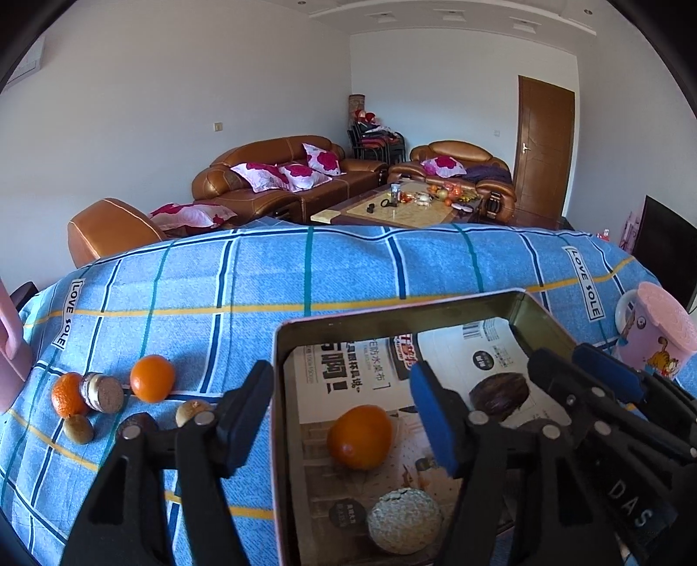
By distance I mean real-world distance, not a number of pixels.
Can you estimate how far the point at (277, 248) is from the point at (399, 87)? No need to be exact. Write numbers in words.
Answer: four hundred thirty-six centimetres
Report the depth value at the point at (338, 183). No need to be exact. Write numbers in words.
Answer: two hundred forty centimetres
From this vantage point, how far off is the point at (533, 276)? No need to be exact. Write numbers in words.
Answer: twenty-two centimetres
For this image, determine the depth of the point at (477, 452). No need to be exact. Write numbers in words.
Answer: six centimetres
What's farther from the viewpoint: the point at (277, 248) or the point at (320, 71)?
Answer: the point at (320, 71)
Could you figure out which of the point at (396, 514) and the point at (399, 87) is farther away?
Answer: the point at (399, 87)
